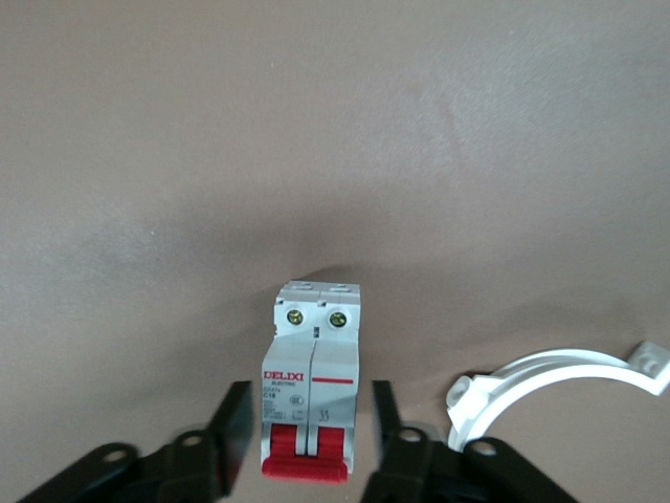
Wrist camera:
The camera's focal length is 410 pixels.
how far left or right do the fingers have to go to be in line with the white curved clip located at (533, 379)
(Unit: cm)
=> Right by 10.5 centimeters.
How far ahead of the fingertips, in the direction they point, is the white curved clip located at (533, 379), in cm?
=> About 2.7 centimeters.
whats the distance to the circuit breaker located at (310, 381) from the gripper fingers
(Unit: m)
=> About 0.018 meters.
